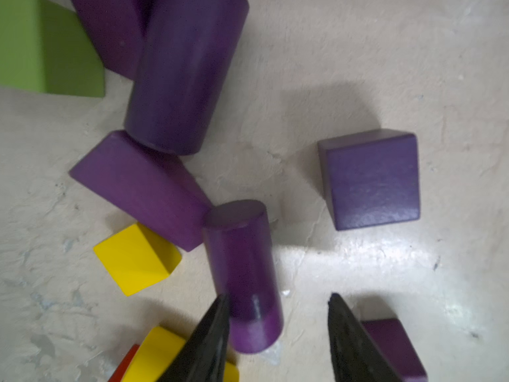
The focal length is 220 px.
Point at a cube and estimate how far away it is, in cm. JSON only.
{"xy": [139, 258], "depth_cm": 11.0}
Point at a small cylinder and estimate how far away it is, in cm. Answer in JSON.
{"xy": [236, 233], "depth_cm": 8.9}
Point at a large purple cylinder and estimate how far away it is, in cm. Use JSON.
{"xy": [199, 13], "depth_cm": 7.1}
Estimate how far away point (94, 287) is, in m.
0.135
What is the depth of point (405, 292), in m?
0.122
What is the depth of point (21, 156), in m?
0.118
